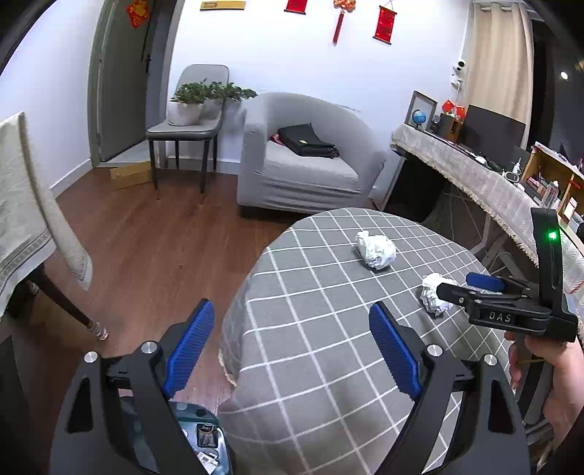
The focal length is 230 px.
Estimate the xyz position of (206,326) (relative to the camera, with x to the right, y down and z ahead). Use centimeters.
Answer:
(-4.3, 4.3, 10.4)

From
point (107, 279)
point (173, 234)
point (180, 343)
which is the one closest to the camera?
point (180, 343)

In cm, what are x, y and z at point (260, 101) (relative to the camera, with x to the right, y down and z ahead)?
(-15.4, -73.8, 101.1)

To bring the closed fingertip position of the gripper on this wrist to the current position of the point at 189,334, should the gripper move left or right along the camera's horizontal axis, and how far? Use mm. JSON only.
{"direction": "left", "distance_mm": 43}

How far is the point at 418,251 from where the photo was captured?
0.337m

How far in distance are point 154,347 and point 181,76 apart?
165.0cm

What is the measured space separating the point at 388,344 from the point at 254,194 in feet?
3.404

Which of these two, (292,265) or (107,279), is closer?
(292,265)

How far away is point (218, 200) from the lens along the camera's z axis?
129.2 cm

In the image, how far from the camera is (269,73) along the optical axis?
1175mm

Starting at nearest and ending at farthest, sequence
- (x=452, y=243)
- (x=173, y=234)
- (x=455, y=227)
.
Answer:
(x=452, y=243) → (x=173, y=234) → (x=455, y=227)

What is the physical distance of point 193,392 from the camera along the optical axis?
0.502 metres

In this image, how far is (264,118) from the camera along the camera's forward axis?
0.884m

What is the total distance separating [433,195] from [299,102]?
3.966ft

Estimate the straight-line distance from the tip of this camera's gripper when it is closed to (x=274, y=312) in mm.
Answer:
79

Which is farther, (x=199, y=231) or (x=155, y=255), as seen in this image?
(x=199, y=231)

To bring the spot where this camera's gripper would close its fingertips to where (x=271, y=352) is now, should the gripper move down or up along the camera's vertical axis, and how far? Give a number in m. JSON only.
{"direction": "down", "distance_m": 0.056}

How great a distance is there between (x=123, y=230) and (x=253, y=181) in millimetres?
730

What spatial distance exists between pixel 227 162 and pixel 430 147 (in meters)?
1.403

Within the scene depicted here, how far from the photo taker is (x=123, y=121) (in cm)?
159.5

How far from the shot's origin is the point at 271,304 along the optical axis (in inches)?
8.19

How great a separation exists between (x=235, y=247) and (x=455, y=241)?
4.815 feet

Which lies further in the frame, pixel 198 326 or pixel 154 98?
pixel 154 98

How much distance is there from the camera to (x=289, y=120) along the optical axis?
4.157ft

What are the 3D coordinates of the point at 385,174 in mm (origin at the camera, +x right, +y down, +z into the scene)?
(739, -522, 1566)

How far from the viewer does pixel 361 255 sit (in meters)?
0.297

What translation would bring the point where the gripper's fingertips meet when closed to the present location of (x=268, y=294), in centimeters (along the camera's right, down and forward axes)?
(-2.1, 1.7, 8.6)
